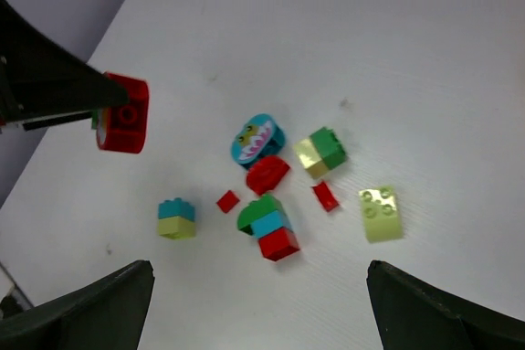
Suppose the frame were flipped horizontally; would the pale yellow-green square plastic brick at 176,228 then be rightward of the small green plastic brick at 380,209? yes
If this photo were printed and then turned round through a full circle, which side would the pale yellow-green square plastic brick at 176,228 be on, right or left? left
